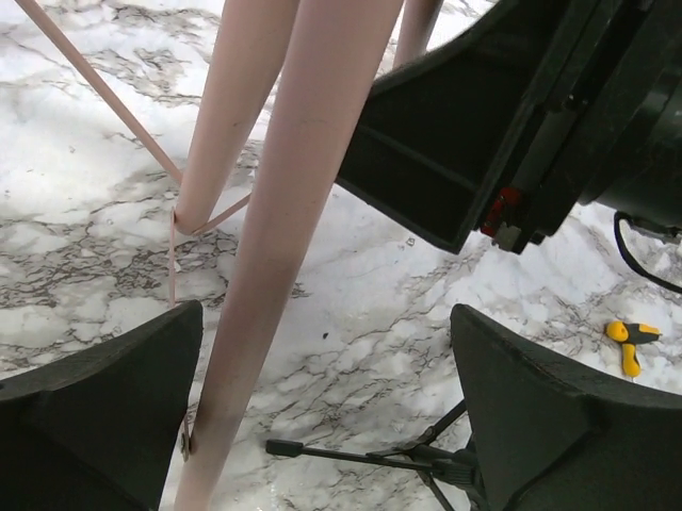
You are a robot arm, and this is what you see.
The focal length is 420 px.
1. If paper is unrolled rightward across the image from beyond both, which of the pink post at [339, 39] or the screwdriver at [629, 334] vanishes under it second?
the screwdriver
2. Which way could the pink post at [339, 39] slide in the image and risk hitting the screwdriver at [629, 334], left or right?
right
